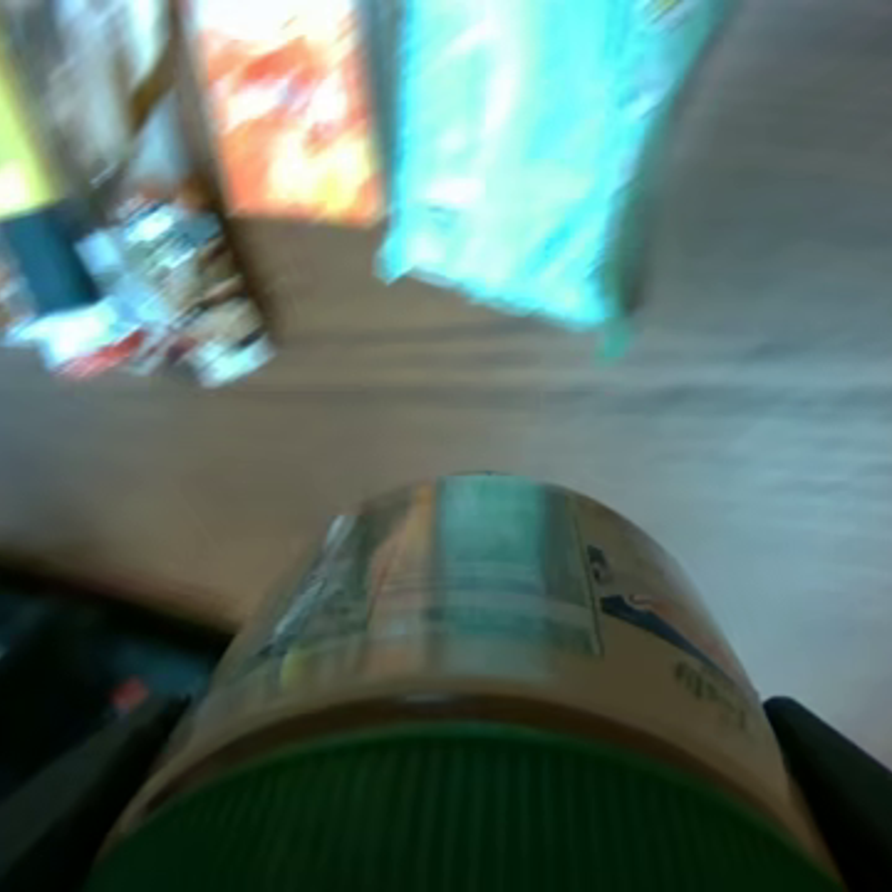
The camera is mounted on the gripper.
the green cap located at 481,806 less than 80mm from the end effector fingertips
Yes
